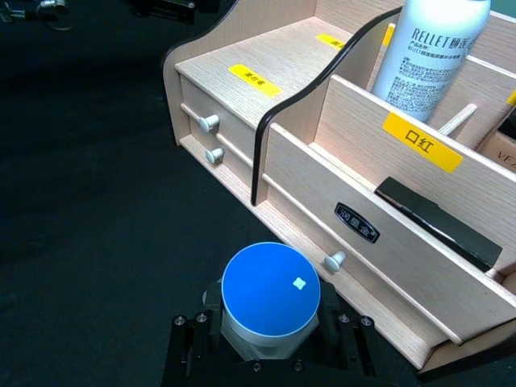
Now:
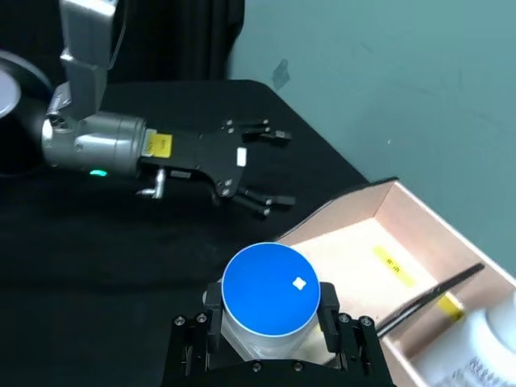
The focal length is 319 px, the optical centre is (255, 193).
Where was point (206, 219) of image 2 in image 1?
[146, 77]
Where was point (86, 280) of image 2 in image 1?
[27, 147]
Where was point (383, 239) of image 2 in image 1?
[326, 29]
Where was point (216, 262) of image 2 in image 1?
[165, 108]
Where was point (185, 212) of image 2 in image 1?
[121, 75]
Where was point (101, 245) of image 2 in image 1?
[36, 117]
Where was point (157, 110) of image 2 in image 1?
out of view
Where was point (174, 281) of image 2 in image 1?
[124, 131]
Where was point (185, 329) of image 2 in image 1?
on the gripper
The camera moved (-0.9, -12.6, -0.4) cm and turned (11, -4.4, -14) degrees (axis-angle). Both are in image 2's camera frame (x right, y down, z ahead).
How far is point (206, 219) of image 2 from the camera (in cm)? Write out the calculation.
In image 1: (146, 77)
Lens distortion: small
Corrected for the turn = (146, 77) rotated by (-11, 4.4, 14) degrees = (199, 126)
Shift in y = 126 - 219 = -93 px
Pixels from centre = 126 - 193 = -67 px
Depth = (focal length · move down - pixels from centre · move ahead) / shift = (319 · (-12.6) - (-67) · (-0.4)) / (-93) = (-4019.4 - 26.8) / (-93) = -4046.2 / (-93) = 43.5 cm
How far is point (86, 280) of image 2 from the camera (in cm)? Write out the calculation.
In image 1: (27, 147)
Lens distortion: small
Corrected for the turn = (27, 147) rotated by (-11, 4.4, 14) degrees = (76, 162)
Shift in y = 162 - 280 = -118 px
Pixels from centre = 162 - 193 = -31 px
Depth = (focal length · move down - pixels from centre · move ahead) / shift = (319 · (-12.6) - (-31) · (-0.4)) / (-118) = (-4019.4 - 12.4) / (-118) = -4031.8 / (-118) = 34.2 cm
